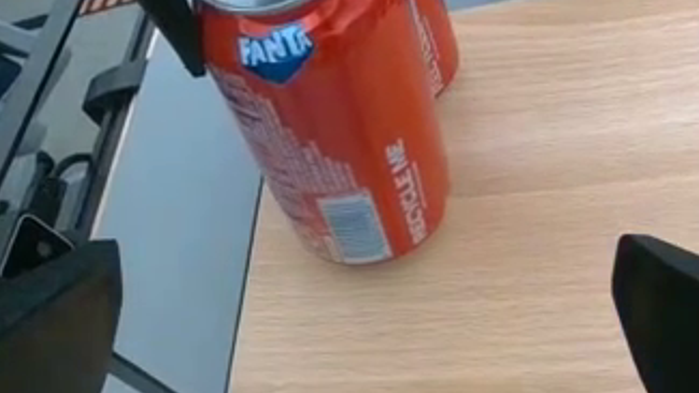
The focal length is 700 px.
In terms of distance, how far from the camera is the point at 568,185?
265mm

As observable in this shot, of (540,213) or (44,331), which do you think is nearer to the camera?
(44,331)

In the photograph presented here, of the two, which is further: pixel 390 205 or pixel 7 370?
pixel 390 205

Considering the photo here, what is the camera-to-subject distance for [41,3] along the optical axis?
231.8cm

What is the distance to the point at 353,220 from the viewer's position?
0.238 meters

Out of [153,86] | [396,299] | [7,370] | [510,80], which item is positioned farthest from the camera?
[153,86]

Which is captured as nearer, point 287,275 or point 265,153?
point 265,153

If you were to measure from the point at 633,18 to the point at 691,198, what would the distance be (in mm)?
91

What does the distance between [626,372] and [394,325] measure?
0.076 m

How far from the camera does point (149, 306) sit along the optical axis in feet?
1.155

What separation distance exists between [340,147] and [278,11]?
4.9 cm

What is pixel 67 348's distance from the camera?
3.32 inches

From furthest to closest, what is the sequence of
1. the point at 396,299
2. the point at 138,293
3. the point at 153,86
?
the point at 153,86 > the point at 138,293 > the point at 396,299

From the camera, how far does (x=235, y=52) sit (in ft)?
0.606

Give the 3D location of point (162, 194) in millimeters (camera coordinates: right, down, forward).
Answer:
(-108, -1, 393)

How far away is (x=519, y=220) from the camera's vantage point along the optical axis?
0.264m

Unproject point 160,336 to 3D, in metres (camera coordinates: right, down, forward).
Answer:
(-0.094, 0.069, 0.339)

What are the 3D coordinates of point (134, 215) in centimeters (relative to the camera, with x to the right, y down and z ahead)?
(-12.4, 1.1, 39.0)

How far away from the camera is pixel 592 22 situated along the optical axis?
0.996 feet

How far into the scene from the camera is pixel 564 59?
0.298 meters

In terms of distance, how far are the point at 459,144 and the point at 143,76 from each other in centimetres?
25.5

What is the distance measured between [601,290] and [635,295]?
0.144 m
